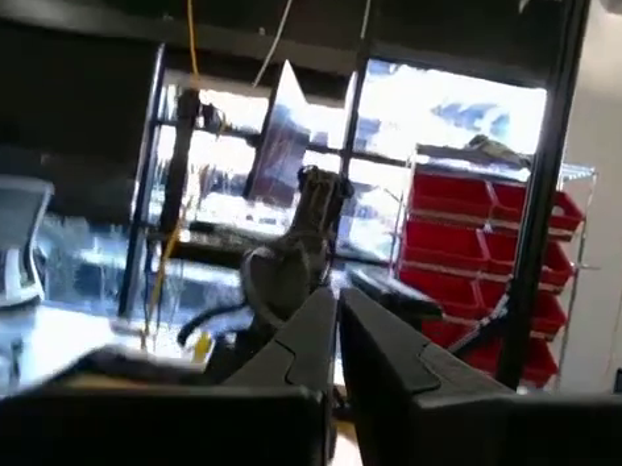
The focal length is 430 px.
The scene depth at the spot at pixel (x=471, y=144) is 3.07 m.
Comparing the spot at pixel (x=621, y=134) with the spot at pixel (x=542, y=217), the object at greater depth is the spot at pixel (x=621, y=134).
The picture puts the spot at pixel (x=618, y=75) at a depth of 2.77 m.
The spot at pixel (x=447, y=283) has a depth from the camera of 2.90 m.
